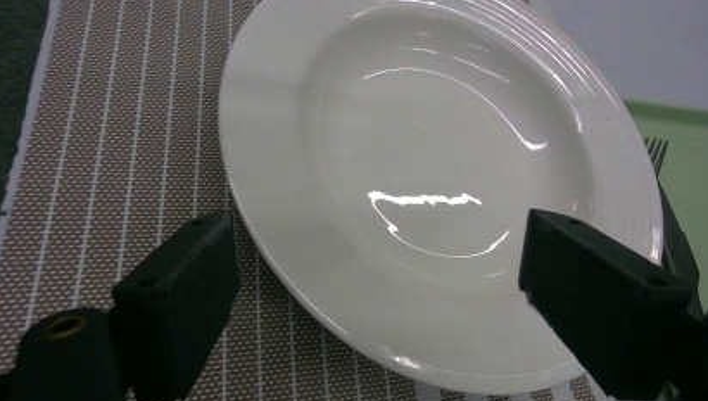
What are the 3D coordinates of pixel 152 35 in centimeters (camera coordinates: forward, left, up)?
(17.9, 9.7, 7.9)

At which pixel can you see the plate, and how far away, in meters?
[434, 178], 0.190 meters

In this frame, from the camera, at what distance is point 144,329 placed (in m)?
0.06

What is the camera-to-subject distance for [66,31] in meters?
0.17

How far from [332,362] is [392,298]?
0.04 meters

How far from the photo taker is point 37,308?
12.6cm

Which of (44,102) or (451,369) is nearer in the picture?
(451,369)

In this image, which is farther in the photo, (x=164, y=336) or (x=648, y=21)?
(x=648, y=21)

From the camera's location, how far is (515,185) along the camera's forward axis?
19.9cm

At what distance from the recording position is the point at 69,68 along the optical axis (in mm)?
162

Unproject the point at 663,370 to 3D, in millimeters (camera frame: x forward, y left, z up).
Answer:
(64, -53, -29)

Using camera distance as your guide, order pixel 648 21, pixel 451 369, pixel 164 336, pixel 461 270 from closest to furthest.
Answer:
pixel 164 336 → pixel 451 369 → pixel 461 270 → pixel 648 21

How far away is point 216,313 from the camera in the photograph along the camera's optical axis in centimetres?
8.1

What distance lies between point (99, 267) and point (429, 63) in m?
0.18

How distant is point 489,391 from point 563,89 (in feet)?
0.55

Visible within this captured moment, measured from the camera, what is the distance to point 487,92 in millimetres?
217

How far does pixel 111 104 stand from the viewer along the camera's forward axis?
160 millimetres

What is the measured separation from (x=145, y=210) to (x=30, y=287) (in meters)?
0.04
